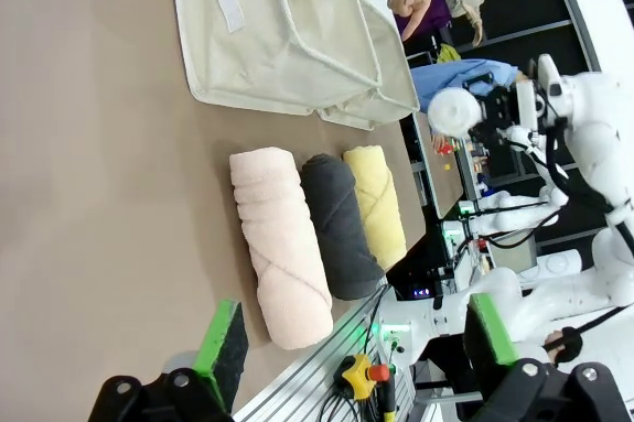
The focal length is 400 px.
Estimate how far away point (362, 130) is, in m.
0.884
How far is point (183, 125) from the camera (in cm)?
38.2
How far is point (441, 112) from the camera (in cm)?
66.2
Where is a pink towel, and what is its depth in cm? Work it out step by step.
Position in the image: (273, 211)
Edges: (257, 150), (306, 345)
Span in the image = sqrt((306 - 257)^2 + (345 - 150)^2) = 201 px
Real span ≈ 21.2 cm
Depth = focal length * real span / span in the image = 400 * 21.2 / 201 = 42.2 cm
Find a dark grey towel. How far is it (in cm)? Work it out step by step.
Position in the image: (354, 272)
Edges: (322, 155), (360, 296)
Span in the image = sqrt((360 - 322)^2 + (296 - 155)^2) = 146 px
Real span ≈ 20.4 cm
Depth = focal length * real span / span in the image = 400 * 20.4 / 146 = 55.9 cm
